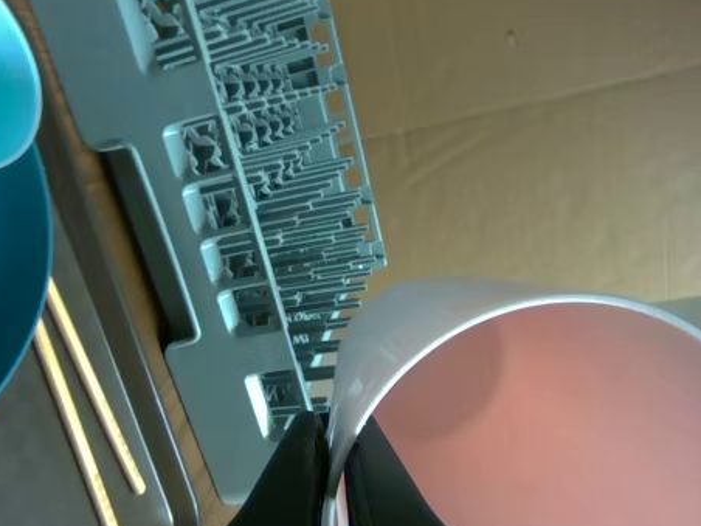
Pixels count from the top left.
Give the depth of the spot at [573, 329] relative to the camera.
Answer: 0.126 m
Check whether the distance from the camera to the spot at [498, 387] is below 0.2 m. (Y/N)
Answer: Y
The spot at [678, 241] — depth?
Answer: 0.917 m
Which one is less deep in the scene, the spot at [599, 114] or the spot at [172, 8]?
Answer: The spot at [172, 8]
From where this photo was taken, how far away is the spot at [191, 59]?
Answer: 0.307 m
